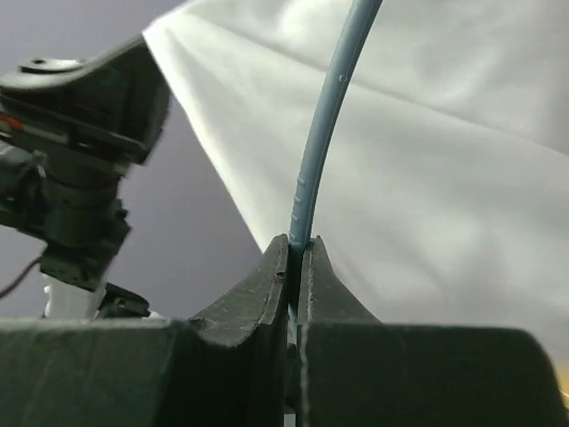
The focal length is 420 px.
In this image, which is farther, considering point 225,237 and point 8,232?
point 225,237

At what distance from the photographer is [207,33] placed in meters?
0.237

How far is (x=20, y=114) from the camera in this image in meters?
0.284

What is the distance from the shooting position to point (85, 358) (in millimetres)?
34

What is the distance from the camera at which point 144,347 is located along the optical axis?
0.034 metres

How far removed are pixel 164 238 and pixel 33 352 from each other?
848 millimetres

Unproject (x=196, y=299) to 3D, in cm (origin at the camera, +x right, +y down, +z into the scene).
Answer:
(-18.0, 17.8, 89.4)

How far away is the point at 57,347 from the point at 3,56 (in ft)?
2.830

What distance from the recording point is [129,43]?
0.903 ft

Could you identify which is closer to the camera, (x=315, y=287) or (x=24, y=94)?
(x=315, y=287)

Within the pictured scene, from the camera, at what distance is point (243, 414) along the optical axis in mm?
60

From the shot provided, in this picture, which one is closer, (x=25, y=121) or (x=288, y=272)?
(x=288, y=272)

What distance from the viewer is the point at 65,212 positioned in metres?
0.344

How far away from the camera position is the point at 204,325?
75mm

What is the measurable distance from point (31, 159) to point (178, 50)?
164 millimetres

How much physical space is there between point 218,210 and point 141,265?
0.182 meters

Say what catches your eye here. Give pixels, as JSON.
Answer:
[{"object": "teal hanger", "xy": [327, 122]}]

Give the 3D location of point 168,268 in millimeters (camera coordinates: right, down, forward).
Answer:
(-232, 109, 863)
